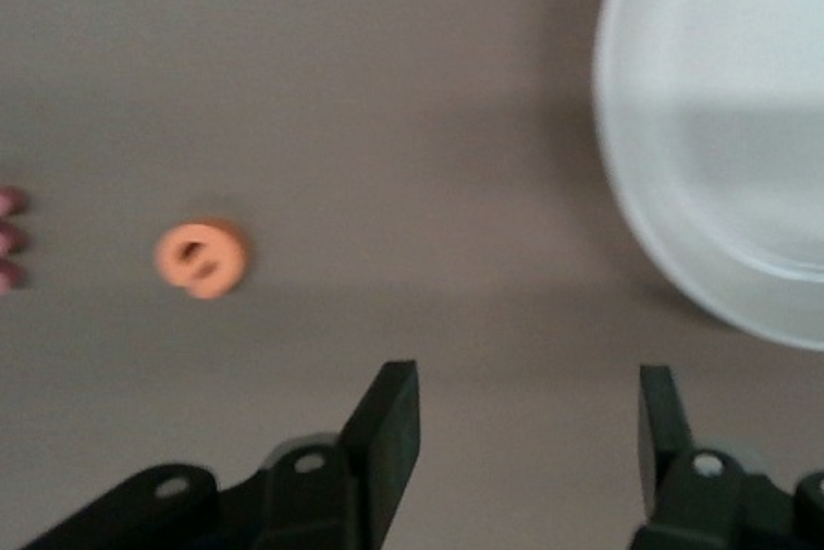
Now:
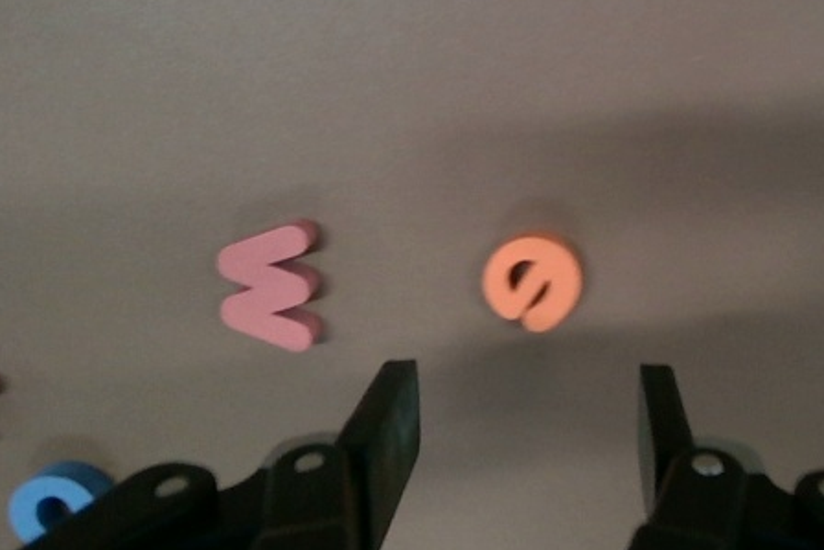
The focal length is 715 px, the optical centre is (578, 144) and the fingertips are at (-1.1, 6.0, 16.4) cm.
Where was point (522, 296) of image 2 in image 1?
[191, 270]
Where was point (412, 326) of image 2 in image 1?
[99, 283]
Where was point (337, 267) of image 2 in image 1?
[36, 229]
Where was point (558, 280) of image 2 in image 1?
[223, 261]
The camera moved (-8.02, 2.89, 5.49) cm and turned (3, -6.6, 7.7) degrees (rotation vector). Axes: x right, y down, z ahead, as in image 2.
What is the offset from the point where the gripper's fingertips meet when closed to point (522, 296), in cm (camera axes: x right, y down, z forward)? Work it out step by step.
In image 1: (191, 270)
Lens distortion: small
Without the rotation = (191, 270) rotated by (-3, 6.6, -7.7) degrees = (309, 345)
Disparity in x = 309 - 522 = -213 px
Pixels from centre = 309 - 578 = -269 px
Depth = (focal length * move right - pixels from centre * move ahead) / disparity = (715 * (-8.02) - (-269) * 5.49) / (-213) = (-5734.3 - (-1476.81)) / (-213) = -4257.49 / (-213) = 20.0 cm
Right of the camera = (x - centre x) * depth / focal length = (522 - 578) * 20.0 / 715 = -1.6 cm
Down from the camera = (y - centre y) * depth / focal length = (296 - 144) * 20.0 / 715 = 4.3 cm
From the fingertips = (right, down, depth) - fingertips = (-1.6, 4.3, 20.0) - (-1.1, 6.0, 16.4) = (-0.5, -1.7, 3.6) cm
Would the fingertips close on that exact spot? no
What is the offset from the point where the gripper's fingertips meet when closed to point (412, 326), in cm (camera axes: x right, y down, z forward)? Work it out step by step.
In image 1: (99, 283)
Lens distortion: small
Without the rotation = (99, 283) rotated by (-3, 6.6, -7.7) degrees = (228, 367)
Disparity in x = 228 - 412 = -184 px
Pixels from centre = 228 - 578 = -350 px
Depth = (focal length * move right - pixels from centre * move ahead) / disparity = (715 * (-8.02) - (-350) * 5.49) / (-184) = (-5734.3 - (-1921.5)) / (-184) = -3812.8 / (-184) = 20.7 cm
Right of the camera = (x - centre x) * depth / focal length = (412 - 578) * 20.7 / 715 = -4.8 cm
Down from the camera = (y - centre y) * depth / focal length = (326 - 144) * 20.7 / 715 = 5.3 cm
From the fingertips = (right, down, depth) - fingertips = (-4.8, 5.3, 20.7) - (-1.1, 6.0, 16.4) = (-3.7, -0.7, 4.3) cm
Would the fingertips close on that exact spot? no
